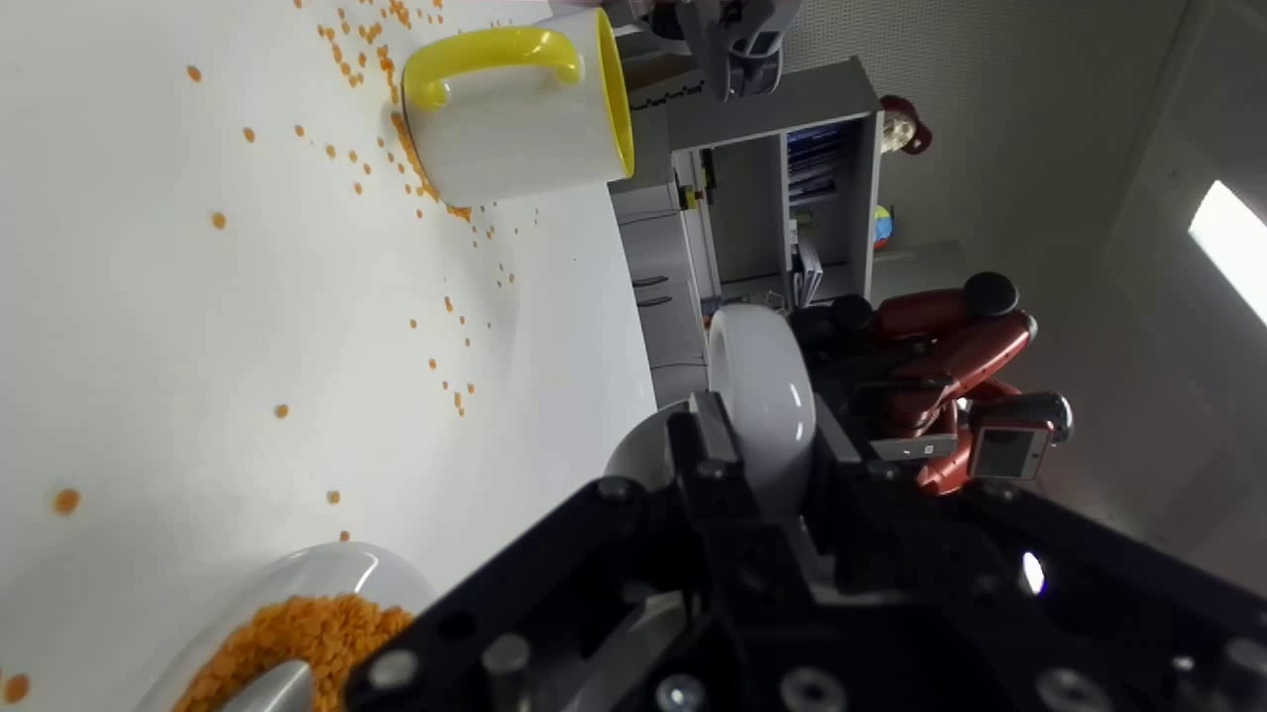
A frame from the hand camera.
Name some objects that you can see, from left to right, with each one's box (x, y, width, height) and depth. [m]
orange lentil: [53, 489, 28, 27]; 0.135 m
white bowl: [137, 542, 299, 170]; 0.217 m
orange lentil: [173, 593, 240, 119]; 0.190 m
white and yellow mug: [402, 9, 232, 198]; 0.309 m
gray shelf cabinet: [611, 58, 271, 240]; 2.330 m
gray drawer cabinet: [620, 213, 85, 157]; 2.562 m
white bowl: [708, 305, 109, 213]; 0.151 m

